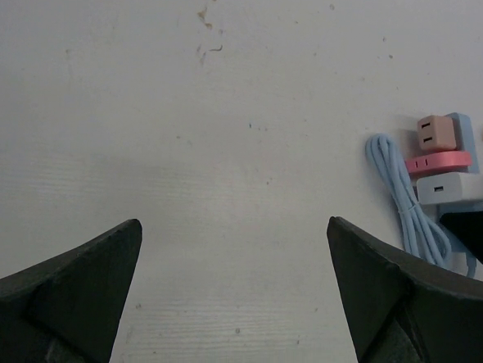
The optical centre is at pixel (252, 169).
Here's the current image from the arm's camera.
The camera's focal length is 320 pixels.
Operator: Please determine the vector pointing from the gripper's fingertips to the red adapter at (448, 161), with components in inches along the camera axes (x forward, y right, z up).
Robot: 8.1, 9.0, 1.3
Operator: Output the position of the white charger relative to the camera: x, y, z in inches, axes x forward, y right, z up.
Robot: 13.6, 8.6, -0.8
